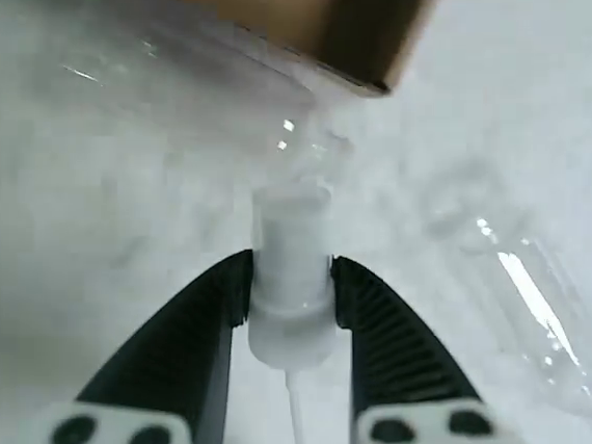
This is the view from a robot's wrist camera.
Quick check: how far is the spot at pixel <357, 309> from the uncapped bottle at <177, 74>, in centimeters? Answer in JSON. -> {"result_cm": 14.3}
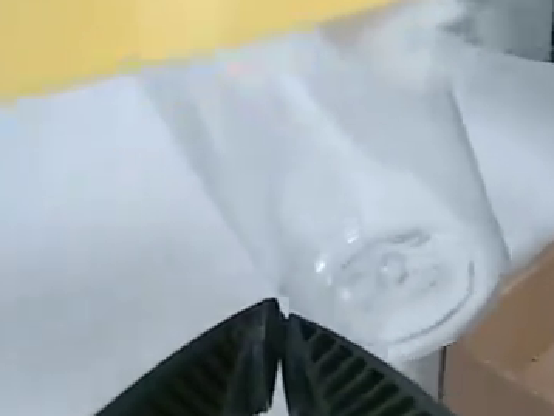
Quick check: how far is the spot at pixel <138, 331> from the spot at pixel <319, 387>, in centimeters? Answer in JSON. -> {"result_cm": 20.8}
